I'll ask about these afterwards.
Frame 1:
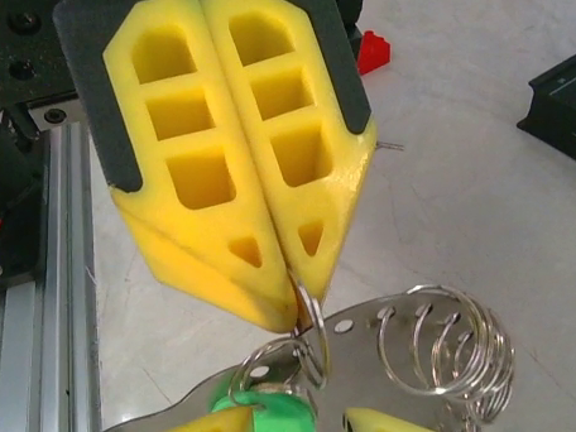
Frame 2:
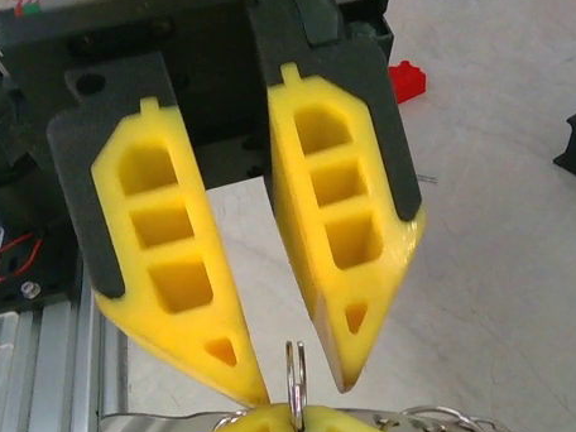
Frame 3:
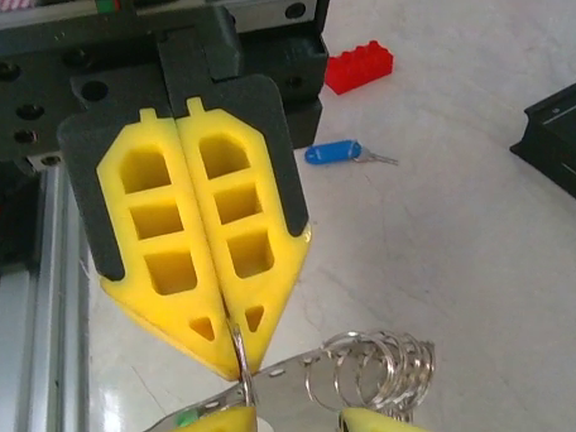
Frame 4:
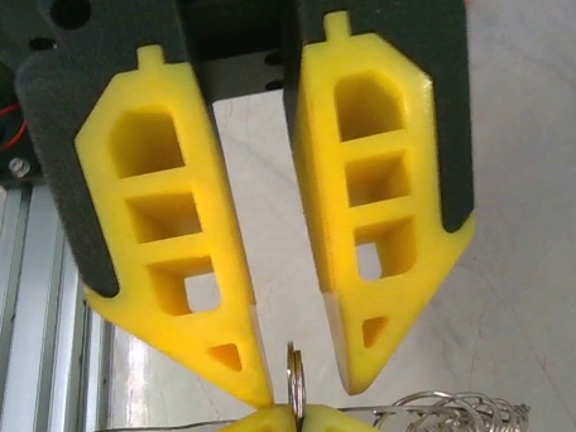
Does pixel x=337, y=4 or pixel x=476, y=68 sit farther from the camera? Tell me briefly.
That would be pixel x=476, y=68.

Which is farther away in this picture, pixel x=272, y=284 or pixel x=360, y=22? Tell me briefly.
Pixel x=272, y=284.

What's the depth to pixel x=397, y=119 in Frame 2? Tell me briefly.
I'd say 10.5 cm.

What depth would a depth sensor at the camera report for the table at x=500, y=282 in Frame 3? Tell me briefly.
Around 34.0 cm.

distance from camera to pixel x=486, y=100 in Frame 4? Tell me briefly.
Depth: 38.0 cm.

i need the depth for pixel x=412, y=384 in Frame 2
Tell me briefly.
The depth is 29.5 cm.

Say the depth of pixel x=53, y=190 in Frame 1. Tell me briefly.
Maybe 43.3 cm.

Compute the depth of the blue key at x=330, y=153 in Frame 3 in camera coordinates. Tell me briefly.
About 42.2 cm.

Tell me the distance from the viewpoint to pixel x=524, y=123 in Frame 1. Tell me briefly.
Depth: 40.2 cm.

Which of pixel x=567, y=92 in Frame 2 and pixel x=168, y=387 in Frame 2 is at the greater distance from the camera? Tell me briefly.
It's pixel x=567, y=92 in Frame 2.

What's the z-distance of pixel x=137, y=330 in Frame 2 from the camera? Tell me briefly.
Looks like 9.2 cm.

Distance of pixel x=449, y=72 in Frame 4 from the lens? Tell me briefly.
About 8.0 cm from the camera.

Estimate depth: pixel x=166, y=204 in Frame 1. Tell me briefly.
Its depth is about 8.7 cm.

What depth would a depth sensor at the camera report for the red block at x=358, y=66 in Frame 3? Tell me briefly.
Roughly 47.9 cm from the viewpoint.

